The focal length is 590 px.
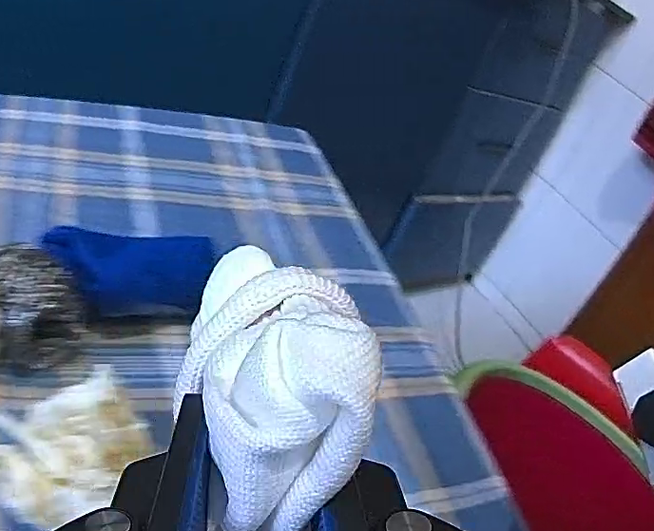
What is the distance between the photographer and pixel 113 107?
420 millimetres

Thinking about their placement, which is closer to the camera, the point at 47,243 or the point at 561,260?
the point at 47,243

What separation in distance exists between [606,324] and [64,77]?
1.093 meters

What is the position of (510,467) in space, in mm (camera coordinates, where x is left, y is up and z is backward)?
(-177, -190, -515)

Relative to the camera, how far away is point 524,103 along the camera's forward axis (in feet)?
3.633

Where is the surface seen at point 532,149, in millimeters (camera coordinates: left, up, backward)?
(-468, 258, -1253)

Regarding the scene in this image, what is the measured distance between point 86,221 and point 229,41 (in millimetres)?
428

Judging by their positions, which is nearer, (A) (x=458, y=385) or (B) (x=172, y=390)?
(B) (x=172, y=390)

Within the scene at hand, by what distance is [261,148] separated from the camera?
0.454 m

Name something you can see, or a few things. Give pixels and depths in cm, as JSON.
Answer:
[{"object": "blue cloth", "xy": [136, 261], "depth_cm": 25.5}, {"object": "steel scourer", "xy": [27, 294], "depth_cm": 21.4}, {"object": "bunched white knitted cloth", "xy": [281, 380], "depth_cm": 9.1}]

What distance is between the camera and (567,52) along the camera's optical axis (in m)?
1.075

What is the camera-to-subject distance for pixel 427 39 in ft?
2.770

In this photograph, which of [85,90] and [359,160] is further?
[359,160]

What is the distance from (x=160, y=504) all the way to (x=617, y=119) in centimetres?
131.1

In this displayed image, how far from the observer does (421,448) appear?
283 mm

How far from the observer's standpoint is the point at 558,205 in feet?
4.268

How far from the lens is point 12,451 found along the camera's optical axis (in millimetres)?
169

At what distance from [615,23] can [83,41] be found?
3.557 ft
